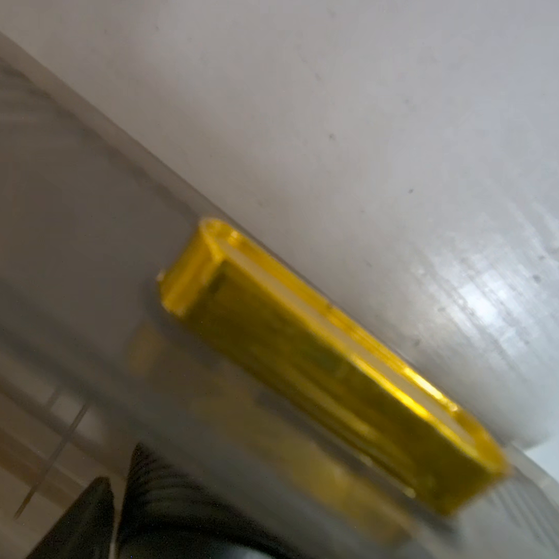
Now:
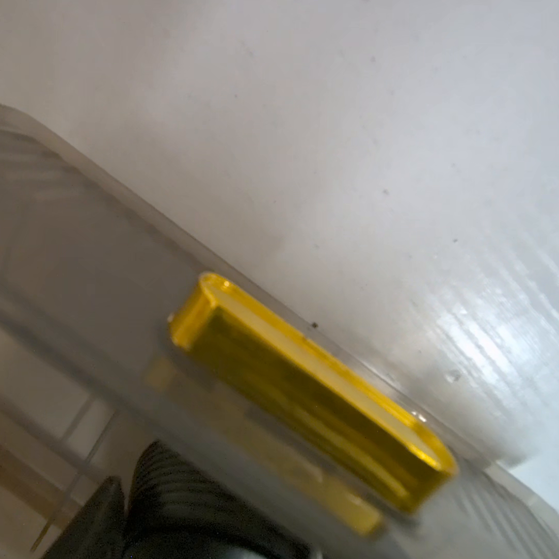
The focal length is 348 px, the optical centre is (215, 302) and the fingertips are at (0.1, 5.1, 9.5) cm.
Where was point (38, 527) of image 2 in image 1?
[21, 494]
